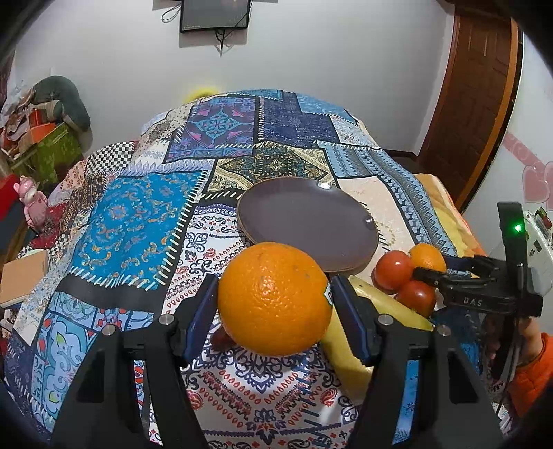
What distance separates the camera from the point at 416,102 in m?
1.497

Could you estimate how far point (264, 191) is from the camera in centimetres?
31.9

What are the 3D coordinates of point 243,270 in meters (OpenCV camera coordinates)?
(-0.017, 0.023, 0.100)

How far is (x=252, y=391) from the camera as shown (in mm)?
120

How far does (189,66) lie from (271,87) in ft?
1.844

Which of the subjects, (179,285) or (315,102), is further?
(315,102)

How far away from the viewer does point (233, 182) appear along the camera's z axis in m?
0.333

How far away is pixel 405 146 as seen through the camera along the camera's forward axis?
75.18 inches

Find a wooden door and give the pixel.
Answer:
[473, 104]

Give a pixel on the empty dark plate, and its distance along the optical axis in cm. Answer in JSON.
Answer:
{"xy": [307, 221], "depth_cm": 29.8}

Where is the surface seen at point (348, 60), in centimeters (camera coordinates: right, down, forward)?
(51.6, -117.7, 114.5)

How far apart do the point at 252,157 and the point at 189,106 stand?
340 millimetres

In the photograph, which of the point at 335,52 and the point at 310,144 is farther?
the point at 335,52

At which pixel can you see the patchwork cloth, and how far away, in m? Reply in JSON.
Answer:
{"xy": [138, 221], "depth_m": 0.258}

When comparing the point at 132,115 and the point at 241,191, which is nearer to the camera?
the point at 241,191

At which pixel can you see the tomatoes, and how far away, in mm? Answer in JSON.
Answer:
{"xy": [392, 269], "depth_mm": 209}

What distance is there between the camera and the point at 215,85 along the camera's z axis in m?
1.101

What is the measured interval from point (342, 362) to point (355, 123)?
0.667 metres

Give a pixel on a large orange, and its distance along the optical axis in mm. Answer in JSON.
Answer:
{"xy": [273, 298], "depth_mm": 92}

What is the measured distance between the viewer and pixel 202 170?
37.7 centimetres

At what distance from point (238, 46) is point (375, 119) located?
4.235 ft

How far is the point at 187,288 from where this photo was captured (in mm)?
192
